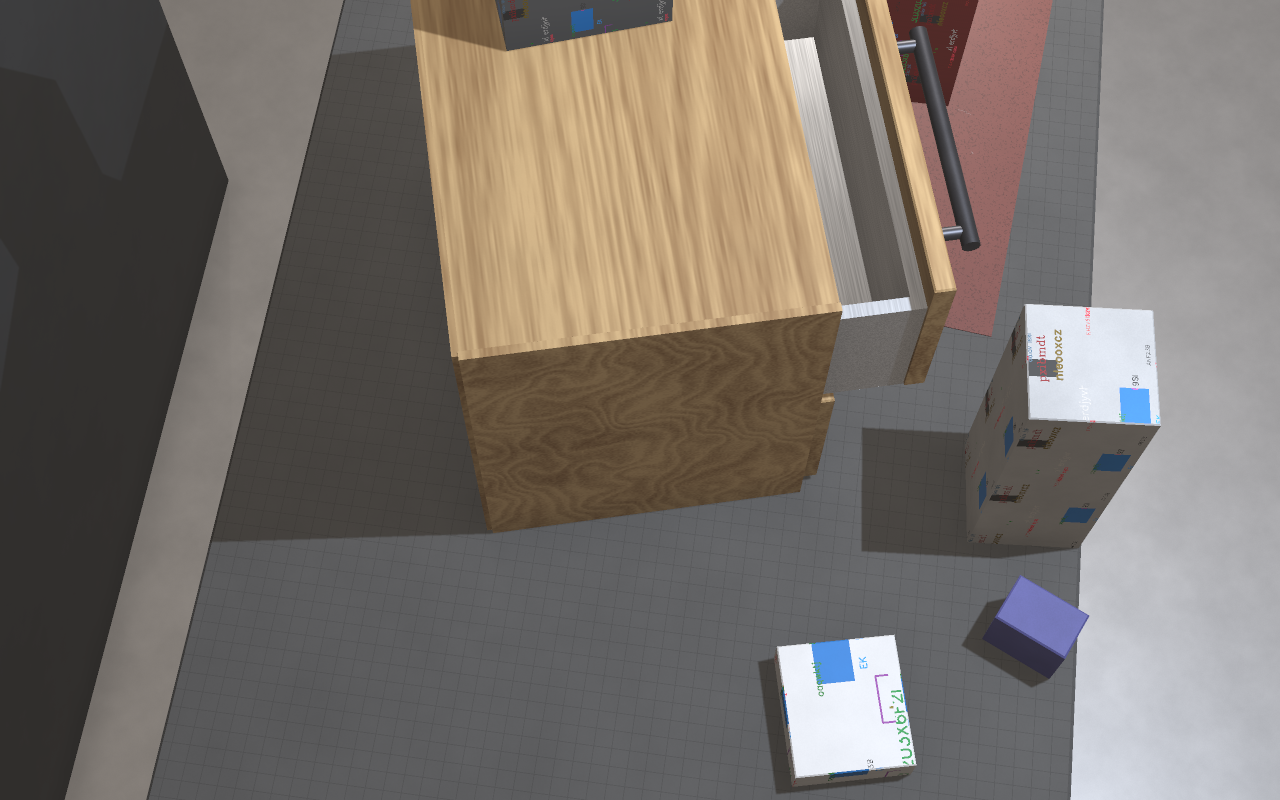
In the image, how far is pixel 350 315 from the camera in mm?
1240

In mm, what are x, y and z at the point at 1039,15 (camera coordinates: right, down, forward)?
(292, -281, 1342)

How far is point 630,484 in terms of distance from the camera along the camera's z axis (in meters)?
1.134

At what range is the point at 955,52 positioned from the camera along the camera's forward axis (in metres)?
1.250

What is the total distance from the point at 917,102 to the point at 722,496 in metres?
0.338

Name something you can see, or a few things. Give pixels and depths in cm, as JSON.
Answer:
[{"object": "block", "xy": [1035, 627], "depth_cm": 110.5}]

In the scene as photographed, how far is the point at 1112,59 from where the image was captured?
2152 millimetres

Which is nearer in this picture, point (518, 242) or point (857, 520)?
point (518, 242)

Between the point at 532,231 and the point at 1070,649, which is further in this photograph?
the point at 1070,649

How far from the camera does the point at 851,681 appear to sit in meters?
1.113

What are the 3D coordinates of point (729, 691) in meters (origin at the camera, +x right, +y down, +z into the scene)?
(0.055, 0.181, 1.136)

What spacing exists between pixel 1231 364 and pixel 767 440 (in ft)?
3.472

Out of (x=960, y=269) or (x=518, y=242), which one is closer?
(x=518, y=242)

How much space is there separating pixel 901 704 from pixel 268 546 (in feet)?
1.348

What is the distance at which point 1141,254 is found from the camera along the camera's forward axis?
2.047 meters

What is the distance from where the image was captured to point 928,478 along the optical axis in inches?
47.03

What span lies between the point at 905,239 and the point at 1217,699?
40.17 inches

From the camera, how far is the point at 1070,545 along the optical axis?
1171 millimetres
